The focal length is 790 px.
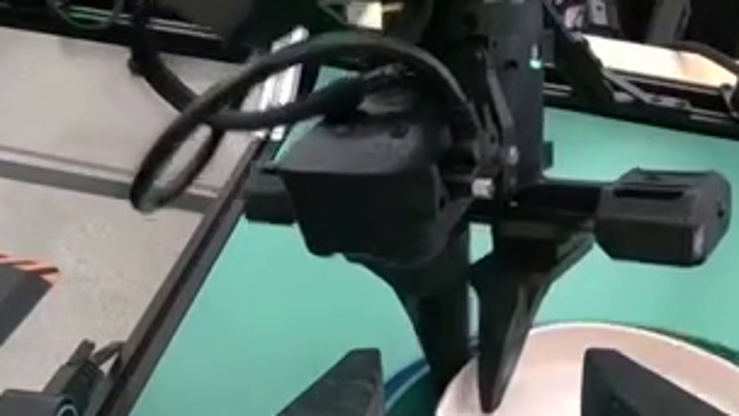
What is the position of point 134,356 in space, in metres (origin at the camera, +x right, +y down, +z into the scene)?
(-0.109, 0.070, 0.372)

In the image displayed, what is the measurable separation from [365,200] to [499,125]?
5.3 cm

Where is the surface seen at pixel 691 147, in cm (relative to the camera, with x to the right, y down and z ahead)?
(24.1, -4.5, 58.7)

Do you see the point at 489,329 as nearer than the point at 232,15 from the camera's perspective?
No

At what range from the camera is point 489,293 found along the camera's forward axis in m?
0.288

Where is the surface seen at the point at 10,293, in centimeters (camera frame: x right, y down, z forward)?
(-67.2, 16.2, 151.4)

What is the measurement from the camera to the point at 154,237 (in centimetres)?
168.9

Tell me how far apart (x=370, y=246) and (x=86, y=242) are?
1539mm

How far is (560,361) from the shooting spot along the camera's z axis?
34.2 centimetres

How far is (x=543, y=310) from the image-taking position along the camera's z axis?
1.388 ft

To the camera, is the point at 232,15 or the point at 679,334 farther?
the point at 679,334

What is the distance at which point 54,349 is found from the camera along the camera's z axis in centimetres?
141.1

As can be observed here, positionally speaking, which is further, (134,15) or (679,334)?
(134,15)

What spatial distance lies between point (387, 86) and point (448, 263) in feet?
0.253

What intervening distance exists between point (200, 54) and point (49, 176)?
1.336 metres

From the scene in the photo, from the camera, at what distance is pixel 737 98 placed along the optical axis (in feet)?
2.009

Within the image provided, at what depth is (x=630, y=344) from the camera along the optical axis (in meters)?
0.346

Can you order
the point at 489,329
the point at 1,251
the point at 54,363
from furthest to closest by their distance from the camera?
the point at 1,251, the point at 54,363, the point at 489,329

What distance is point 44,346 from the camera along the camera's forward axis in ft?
4.622

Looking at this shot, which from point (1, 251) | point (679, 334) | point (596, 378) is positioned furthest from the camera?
point (1, 251)

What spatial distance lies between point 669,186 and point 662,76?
468mm

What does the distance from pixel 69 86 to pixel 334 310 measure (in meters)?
1.979

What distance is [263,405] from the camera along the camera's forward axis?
0.354m
